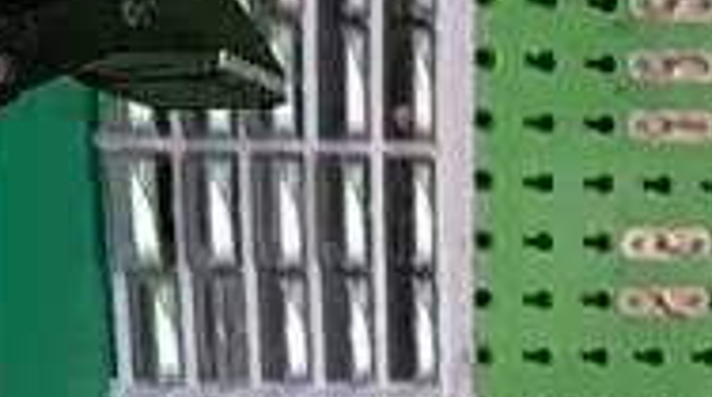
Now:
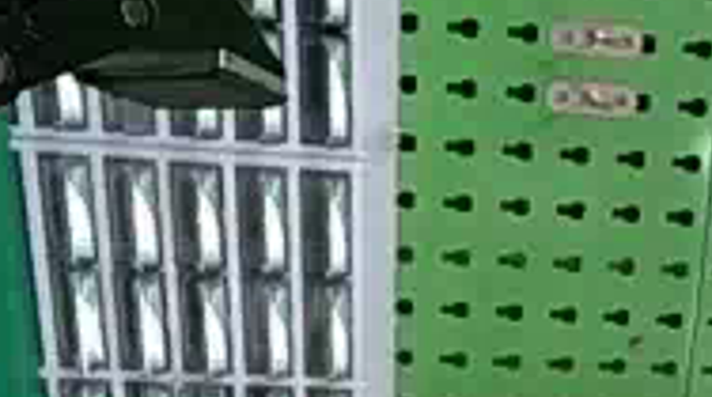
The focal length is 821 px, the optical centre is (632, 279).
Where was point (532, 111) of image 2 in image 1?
[606, 317]
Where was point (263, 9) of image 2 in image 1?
[353, 253]
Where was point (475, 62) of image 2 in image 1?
[550, 273]
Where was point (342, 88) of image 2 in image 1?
[430, 328]
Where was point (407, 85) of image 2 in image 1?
[482, 299]
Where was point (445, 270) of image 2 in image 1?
out of view
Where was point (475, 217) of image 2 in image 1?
out of view
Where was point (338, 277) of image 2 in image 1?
out of view
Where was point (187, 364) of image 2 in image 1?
out of view
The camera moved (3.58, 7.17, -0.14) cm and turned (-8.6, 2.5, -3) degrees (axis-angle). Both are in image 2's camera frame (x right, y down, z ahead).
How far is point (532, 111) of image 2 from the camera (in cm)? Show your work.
In image 1: (606, 317)
Lens distortion: small
Corrected for the turn = (606, 317) rotated by (8.6, -2.5, 3) degrees = (571, 191)
Disparity in y = 191 − 111 = 80 px
Pixels from centre = 191 − 279 = -88 px
Depth = (focal length × move down − pixels from centre × move ahead) ÷ disparity = (821 × 7.17 − (-88) × (-0.14)) ÷ 80 = (5886.57 − 12.32) ÷ 80 = 5874.25 ÷ 80 = 73.4 cm
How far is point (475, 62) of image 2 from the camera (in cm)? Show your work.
In image 1: (550, 273)
Lens distortion: small
Corrected for the turn = (550, 273) rotated by (8.6, -2.5, 3) degrees = (516, 143)
Disparity in y = 143 − 62 = 81 px
Pixels from centre = 143 − 279 = -136 px
Depth = (focal length × move down − pixels from centre × move ahead) ÷ disparity = (821 × 7.17 − (-136) × (-0.14)) ÷ 81 = (5886.57 − 19.04) ÷ 81 = 5867.53 ÷ 81 = 72.4 cm
